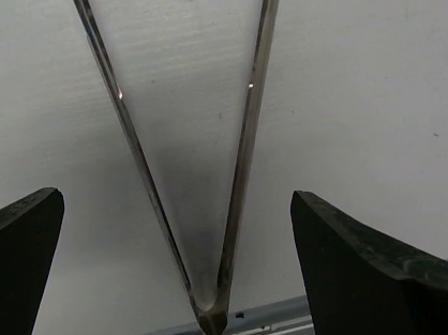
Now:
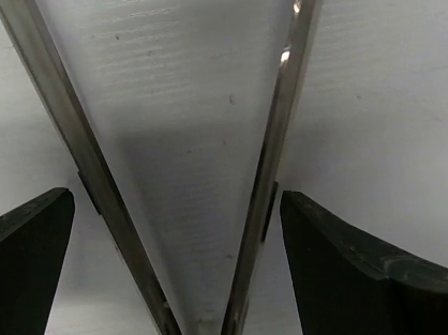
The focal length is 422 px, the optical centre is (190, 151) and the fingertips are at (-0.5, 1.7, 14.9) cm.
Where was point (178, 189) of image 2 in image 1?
[187, 175]
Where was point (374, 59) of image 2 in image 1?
[300, 89]
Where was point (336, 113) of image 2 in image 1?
[280, 124]
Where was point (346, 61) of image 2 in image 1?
[284, 91]
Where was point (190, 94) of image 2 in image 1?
[195, 114]
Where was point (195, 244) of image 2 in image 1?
[197, 213]
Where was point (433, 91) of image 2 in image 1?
[336, 109]
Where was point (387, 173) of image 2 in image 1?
[315, 161]
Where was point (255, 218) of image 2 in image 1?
[237, 193]
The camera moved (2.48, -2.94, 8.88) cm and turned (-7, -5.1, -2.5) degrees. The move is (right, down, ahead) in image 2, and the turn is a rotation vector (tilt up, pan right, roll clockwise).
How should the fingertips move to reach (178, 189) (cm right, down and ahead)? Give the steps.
In image 1: (187, 175)
Lens distortion: small
Without the rotation = (187, 175) rotated by (7, 5.1, 2.5) degrees = (225, 124)
Parallax in y = 124 - 189 = -65 px
Pixels from centre = 124 - 151 = -27 px
Depth = (focal length * move down - pixels from centre * move ahead) / parallax = (422 * (-2.94) - (-27) * 8.88) / (-65) = (-1240.68 - (-239.76)) / (-65) = -1000.92 / (-65) = 15.4 cm
Right of the camera = (x - centre x) * depth / focal length = (178 - 190) * 15.4 / 422 = -0.4 cm
Down from the camera = (y - centre y) * depth / focal length = (189 - 151) * 15.4 / 422 = 1.4 cm
Offset = (right, down, depth) - fingertips = (-0.4, 1.4, 15.4) - (-0.5, 1.7, 14.9) = (0.1, -0.3, 0.5) cm
If I closed now, would that point be between the fingertips? maybe
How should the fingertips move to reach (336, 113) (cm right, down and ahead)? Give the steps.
In image 1: (280, 124)
Lens distortion: small
Without the rotation = (280, 124) rotated by (7, 5.1, 2.5) degrees = (324, 75)
Parallax in y = 75 - 113 = -38 px
Pixels from centre = 75 - 151 = -76 px
Depth = (focal length * move down - pixels from centre * move ahead) / parallax = (422 * (-2.94) - (-76) * 8.88) / (-38) = (-1240.68 - (-674.88)) / (-38) = -565.8 / (-38) = 14.9 cm
Right of the camera = (x - centre x) * depth / focal length = (336 - 190) * 14.9 / 422 = 5.2 cm
Down from the camera = (y - centre y) * depth / focal length = (113 - 151) * 14.9 / 422 = -1.3 cm
Offset = (right, down, depth) - fingertips = (5.2, -1.3, 14.9) - (-0.5, 1.7, 14.9) = (5.7, -3.0, 0.0) cm
If I closed now, would that point be between the fingertips? no
